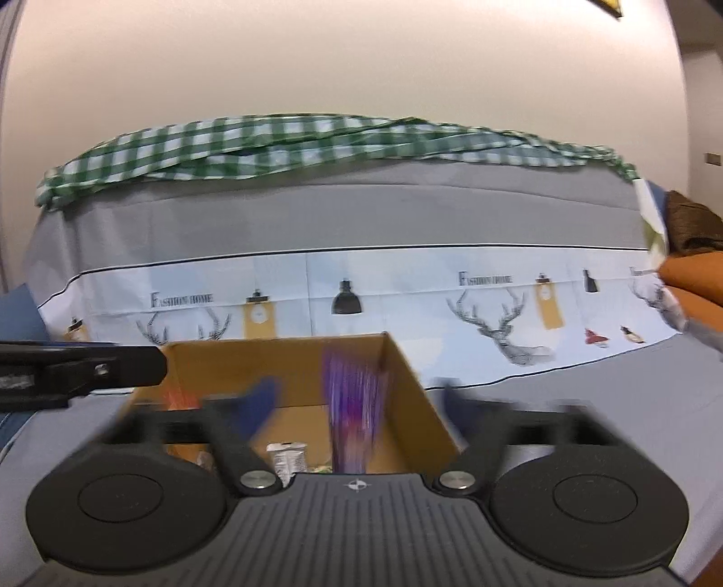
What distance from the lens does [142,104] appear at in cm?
60.5

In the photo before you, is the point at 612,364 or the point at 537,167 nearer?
the point at 612,364

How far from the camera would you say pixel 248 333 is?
621 millimetres

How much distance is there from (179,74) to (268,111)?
0.888ft

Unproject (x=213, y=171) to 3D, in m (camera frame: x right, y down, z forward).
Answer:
(-0.272, -0.248, 0.560)

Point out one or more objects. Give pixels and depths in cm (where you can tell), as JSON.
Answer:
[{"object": "box", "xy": [294, 361], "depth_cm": 40.9}, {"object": "purple snack pack", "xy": [353, 384]}]

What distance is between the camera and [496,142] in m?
0.68

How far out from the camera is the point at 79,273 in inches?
20.30

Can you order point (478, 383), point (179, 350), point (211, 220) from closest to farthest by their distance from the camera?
point (179, 350) → point (478, 383) → point (211, 220)

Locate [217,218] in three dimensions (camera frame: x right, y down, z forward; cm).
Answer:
(-27.0, -16.3, 59.3)

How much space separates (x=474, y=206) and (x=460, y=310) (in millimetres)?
232

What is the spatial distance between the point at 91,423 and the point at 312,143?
63.4cm

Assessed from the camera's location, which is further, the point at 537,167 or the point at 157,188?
the point at 537,167

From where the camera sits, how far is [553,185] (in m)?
0.72

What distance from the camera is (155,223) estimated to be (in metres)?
0.57

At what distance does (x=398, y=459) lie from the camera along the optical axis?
35.1cm

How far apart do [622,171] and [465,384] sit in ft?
2.93

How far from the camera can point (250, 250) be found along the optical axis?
0.61 meters
